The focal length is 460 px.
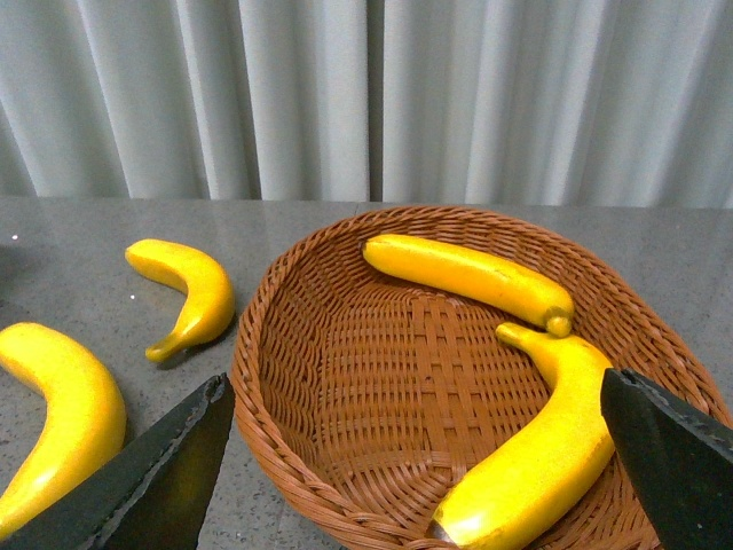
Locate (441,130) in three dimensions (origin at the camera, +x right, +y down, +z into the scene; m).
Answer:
(0.102, -0.206, 0.623)

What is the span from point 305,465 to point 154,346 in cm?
19.7

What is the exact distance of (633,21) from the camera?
1.738 ft

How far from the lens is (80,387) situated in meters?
0.26

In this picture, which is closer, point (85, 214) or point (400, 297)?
point (400, 297)

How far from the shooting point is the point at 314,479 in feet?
0.58

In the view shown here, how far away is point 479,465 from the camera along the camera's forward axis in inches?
8.46

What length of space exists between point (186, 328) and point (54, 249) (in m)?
0.29

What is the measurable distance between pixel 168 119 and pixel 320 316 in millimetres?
436

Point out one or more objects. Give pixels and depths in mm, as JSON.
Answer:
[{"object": "table bananas", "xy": [189, 292], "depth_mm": 374}]

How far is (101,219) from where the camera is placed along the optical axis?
590 mm

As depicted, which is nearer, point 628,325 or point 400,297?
point 628,325

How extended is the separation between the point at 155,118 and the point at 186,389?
450 mm

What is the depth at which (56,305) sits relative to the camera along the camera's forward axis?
1.358 feet

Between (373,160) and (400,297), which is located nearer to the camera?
(400,297)

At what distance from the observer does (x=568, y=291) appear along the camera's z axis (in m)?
0.35

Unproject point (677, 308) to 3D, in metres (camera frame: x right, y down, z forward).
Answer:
(0.277, 0.025, 0.403)

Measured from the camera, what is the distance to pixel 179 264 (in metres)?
0.41
